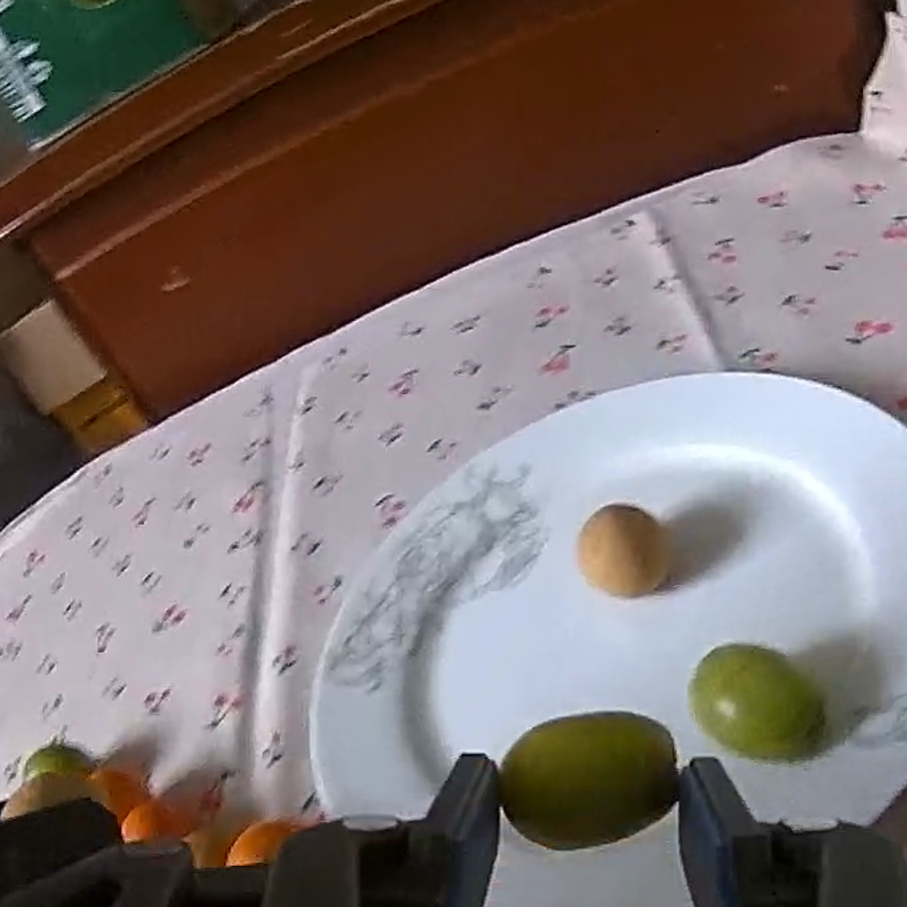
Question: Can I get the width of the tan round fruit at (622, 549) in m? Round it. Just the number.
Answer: 0.03

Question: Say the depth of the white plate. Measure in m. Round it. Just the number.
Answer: 0.28

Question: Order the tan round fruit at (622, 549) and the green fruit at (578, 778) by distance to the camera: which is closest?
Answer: green fruit

